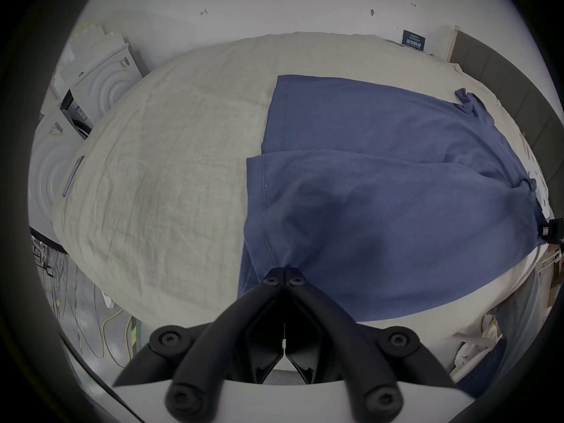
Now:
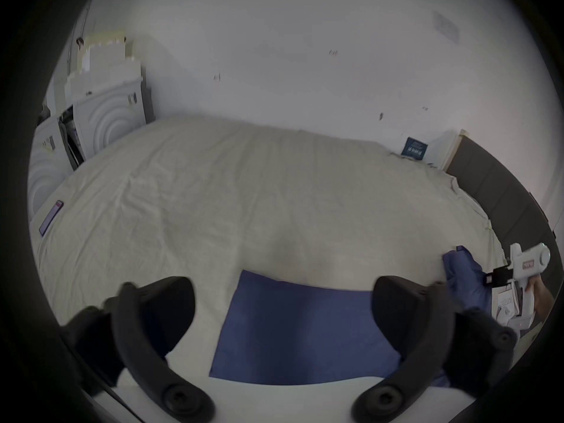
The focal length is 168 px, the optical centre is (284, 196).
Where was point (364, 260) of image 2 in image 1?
[383, 76]
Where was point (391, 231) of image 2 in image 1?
[401, 69]
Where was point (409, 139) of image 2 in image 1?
[405, 31]
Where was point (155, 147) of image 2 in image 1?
[165, 74]
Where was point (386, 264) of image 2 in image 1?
[404, 82]
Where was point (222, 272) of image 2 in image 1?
[260, 85]
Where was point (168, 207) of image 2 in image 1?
[196, 81]
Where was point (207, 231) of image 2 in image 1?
[238, 75]
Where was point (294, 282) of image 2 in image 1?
[327, 80]
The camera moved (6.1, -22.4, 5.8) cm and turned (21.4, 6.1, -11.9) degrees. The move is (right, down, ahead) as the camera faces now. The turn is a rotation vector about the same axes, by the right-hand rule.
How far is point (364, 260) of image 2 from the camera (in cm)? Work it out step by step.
In image 1: (383, 76)
Lens distortion: too large to triangulate
Depth by eye: about 29.4 cm
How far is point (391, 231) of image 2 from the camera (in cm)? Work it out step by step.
In image 1: (401, 69)
Lens distortion: too large to triangulate
Depth by eye: about 35.6 cm
